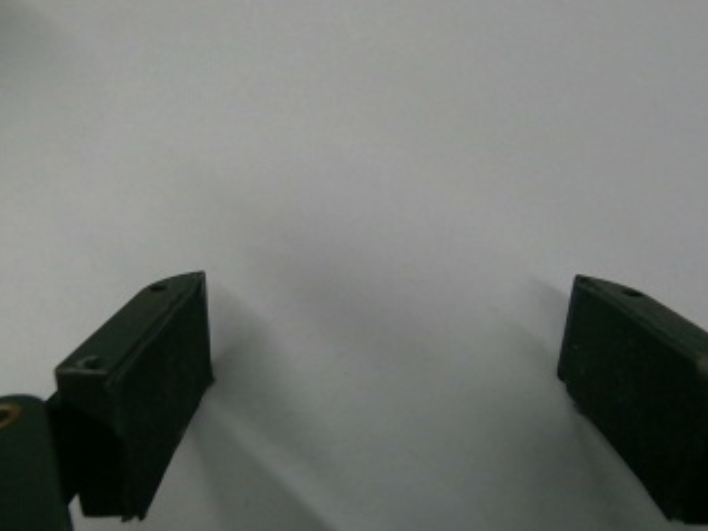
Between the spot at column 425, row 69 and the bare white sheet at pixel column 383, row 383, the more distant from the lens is the spot at column 425, row 69.
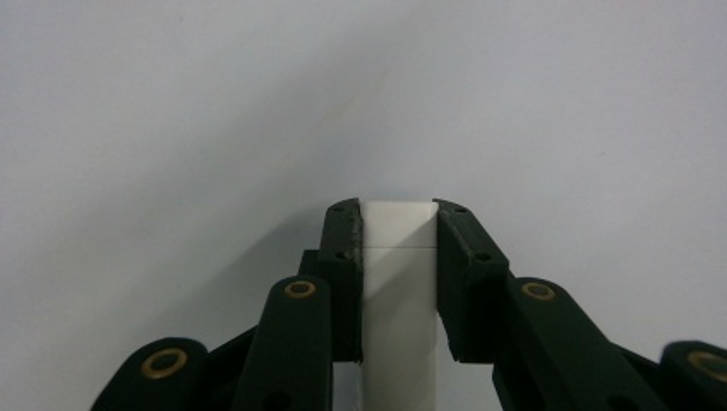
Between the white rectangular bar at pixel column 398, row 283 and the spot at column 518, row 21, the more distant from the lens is the spot at column 518, row 21.
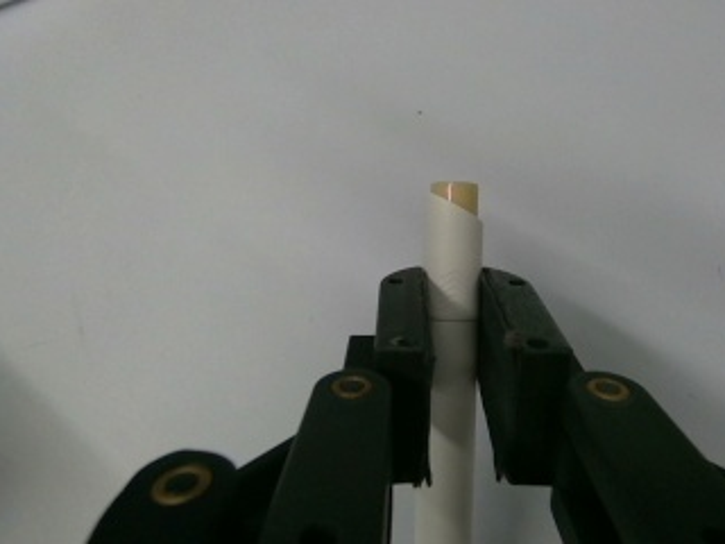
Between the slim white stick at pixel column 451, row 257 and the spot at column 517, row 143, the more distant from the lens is the spot at column 517, row 143.
